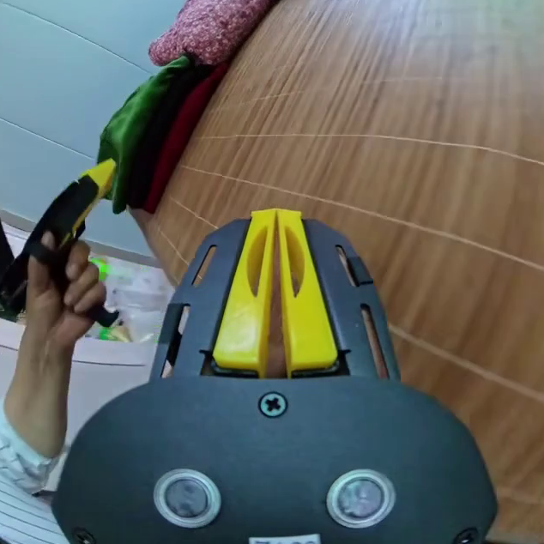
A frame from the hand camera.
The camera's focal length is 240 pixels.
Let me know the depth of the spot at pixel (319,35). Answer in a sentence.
The distance from the camera to the spot at pixel (319,35) is 10.2 in.
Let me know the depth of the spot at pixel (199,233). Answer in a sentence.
The distance from the camera to the spot at pixel (199,233) is 14.5 in.
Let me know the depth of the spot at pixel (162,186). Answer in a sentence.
The distance from the camera to the spot at pixel (162,186) is 21.0 in.
